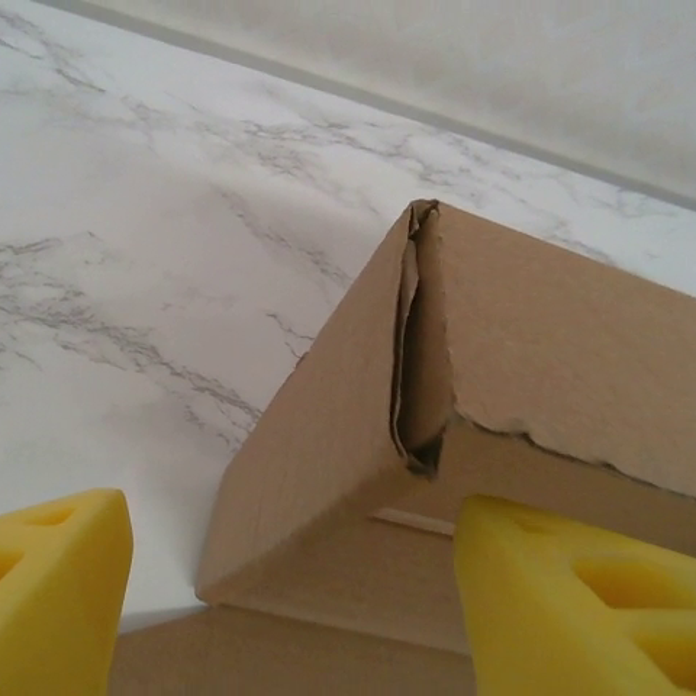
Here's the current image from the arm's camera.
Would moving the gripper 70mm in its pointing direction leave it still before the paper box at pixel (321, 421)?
no
